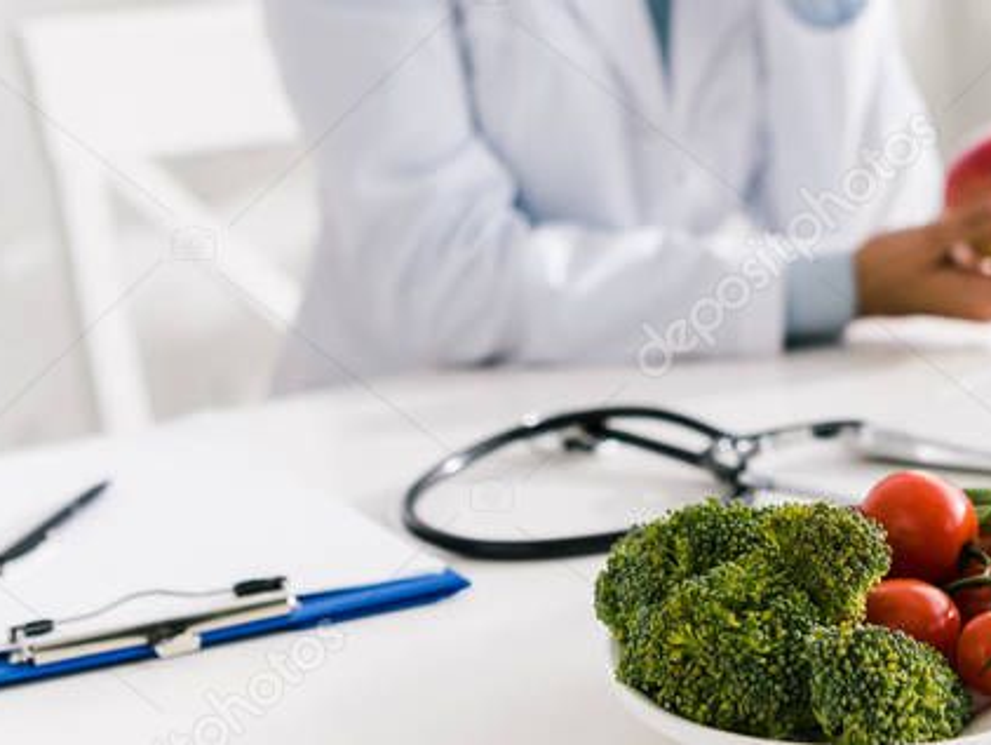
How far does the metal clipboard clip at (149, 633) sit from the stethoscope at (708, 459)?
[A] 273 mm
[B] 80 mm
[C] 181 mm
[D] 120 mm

[A]

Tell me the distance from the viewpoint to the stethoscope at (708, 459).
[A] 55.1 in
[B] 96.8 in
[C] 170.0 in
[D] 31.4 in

[A]

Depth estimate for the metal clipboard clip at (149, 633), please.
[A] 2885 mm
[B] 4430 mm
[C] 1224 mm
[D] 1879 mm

[C]

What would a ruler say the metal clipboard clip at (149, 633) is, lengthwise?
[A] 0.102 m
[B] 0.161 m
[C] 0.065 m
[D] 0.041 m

[A]

